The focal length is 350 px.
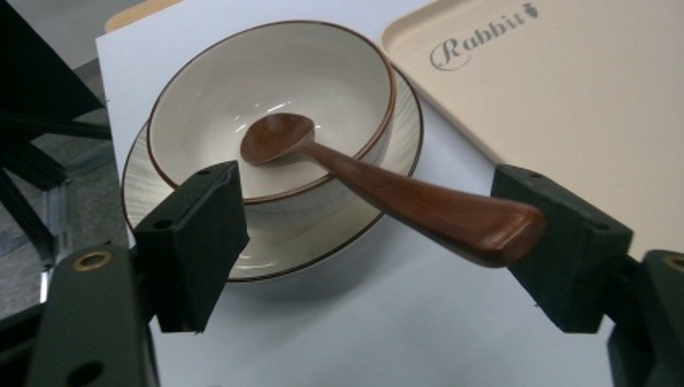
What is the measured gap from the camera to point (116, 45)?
0.362 m

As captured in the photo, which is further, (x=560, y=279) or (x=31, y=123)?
(x=31, y=123)

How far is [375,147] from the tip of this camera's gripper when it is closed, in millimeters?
36

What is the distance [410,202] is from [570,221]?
3.5 centimetres

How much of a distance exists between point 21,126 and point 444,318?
139.5 cm

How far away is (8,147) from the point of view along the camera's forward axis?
1.066 m

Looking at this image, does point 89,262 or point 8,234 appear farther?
point 8,234

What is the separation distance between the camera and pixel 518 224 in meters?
0.063

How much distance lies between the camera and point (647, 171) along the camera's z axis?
18.6 cm

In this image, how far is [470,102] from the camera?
0.765 ft

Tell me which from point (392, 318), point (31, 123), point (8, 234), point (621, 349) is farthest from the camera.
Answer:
point (8, 234)

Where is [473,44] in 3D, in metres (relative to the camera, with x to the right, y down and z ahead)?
(0.099, -0.113, 0.264)

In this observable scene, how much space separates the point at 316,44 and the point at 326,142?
5.5 centimetres

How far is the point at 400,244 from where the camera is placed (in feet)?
0.618

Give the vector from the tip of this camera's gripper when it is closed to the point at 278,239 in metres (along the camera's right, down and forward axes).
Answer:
(-0.037, 0.028, 0.069)

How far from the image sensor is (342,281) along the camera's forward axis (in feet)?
0.598

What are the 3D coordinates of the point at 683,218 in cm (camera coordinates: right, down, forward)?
(16.7, 1.2, 17.0)

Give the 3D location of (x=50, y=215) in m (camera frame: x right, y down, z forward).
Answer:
(-0.964, 0.071, 1.148)

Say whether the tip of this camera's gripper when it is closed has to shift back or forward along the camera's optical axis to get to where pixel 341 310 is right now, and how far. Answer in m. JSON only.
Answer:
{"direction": "forward", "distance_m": 0.067}

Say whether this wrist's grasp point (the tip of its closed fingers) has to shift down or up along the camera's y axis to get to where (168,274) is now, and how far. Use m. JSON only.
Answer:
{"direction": "down", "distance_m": 0.022}

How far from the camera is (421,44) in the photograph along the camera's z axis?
0.274 metres

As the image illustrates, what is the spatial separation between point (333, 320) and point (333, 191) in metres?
0.072

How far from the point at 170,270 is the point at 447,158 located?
177 mm

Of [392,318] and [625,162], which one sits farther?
[625,162]

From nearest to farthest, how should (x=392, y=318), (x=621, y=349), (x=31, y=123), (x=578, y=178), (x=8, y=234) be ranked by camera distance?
(x=621, y=349) < (x=392, y=318) < (x=578, y=178) < (x=31, y=123) < (x=8, y=234)

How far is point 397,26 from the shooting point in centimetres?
28.0

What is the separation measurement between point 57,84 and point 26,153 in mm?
249
